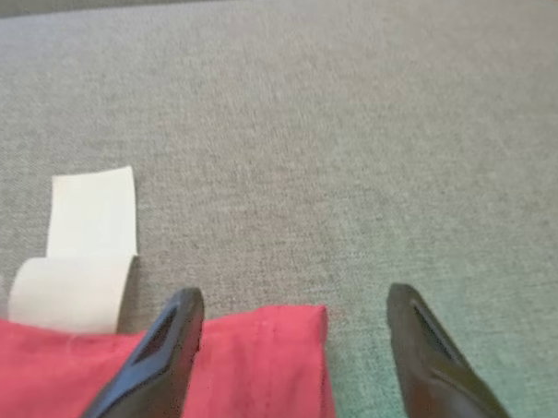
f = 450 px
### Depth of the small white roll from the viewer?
Approx. 4.7 in.

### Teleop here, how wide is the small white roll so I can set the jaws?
Approx. 1.2 in.

